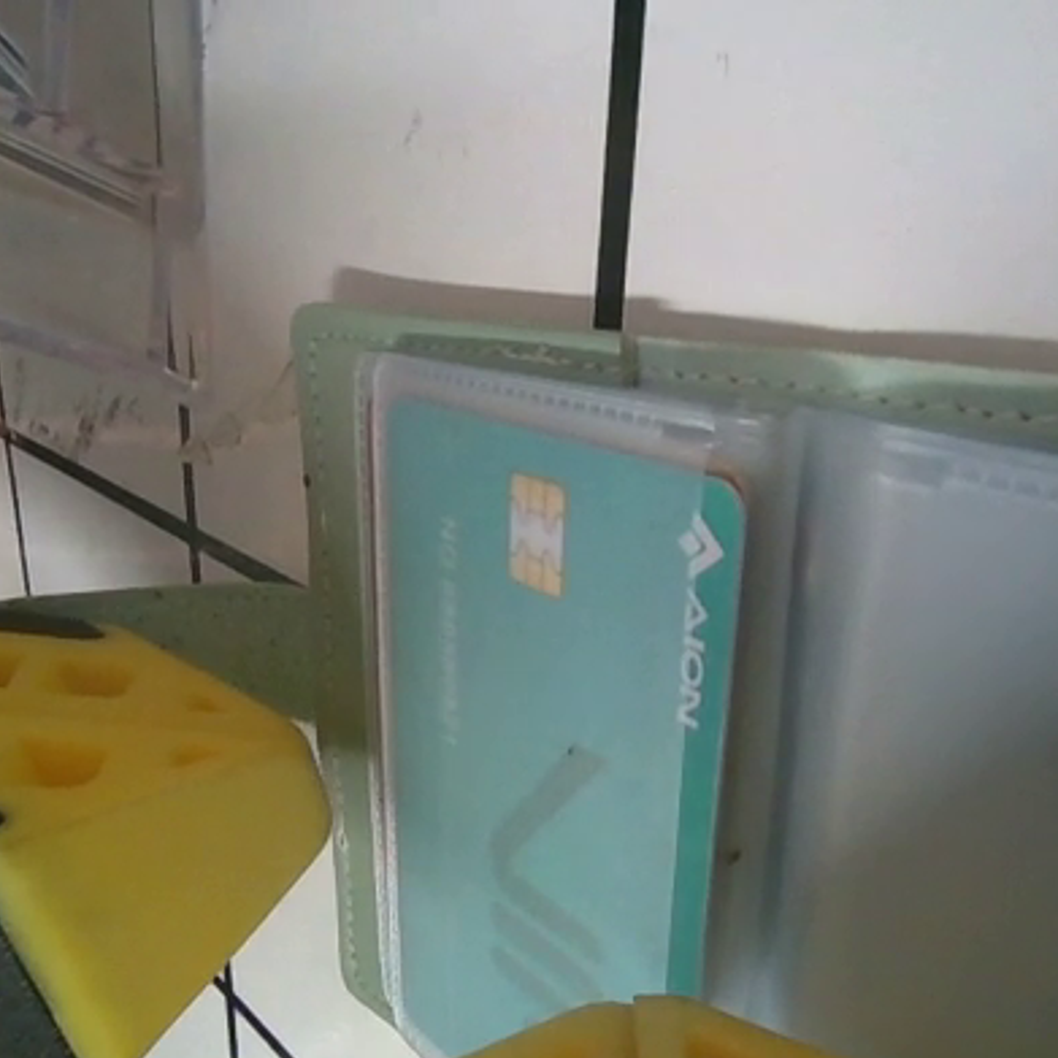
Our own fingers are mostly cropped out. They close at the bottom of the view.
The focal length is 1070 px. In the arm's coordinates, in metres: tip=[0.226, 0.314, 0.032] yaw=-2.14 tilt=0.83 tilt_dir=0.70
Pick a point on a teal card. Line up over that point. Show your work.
Teal card: pixel (556, 596)
Where the gripper would land: (737, 995)
Error right in the picture ~ -0.020 m
Error up in the picture ~ 0.037 m
Picture right, in the arm's axes = (cos(yaw), sin(yaw)) = (cos(-2.14), sin(-2.14)) = (-0.539, -0.842)
Picture up, in the arm's axes = (-sin(yaw), cos(yaw)) = (0.842, -0.539)
Move = error right * picture right + error up * picture up = -0.020 * (-0.539, -0.842) + 0.037 * (0.842, -0.539) = (0.042, -0.003) m
Target = tip + move = (0.226, 0.314) + (0.042, -0.003) = (0.268, 0.311) m
Length of the move = sqrt(0.042**2 + (-0.003)**2) = 0.042 m
Already lined up (within 0.02 m)? 0.042 >= 0.02, so no
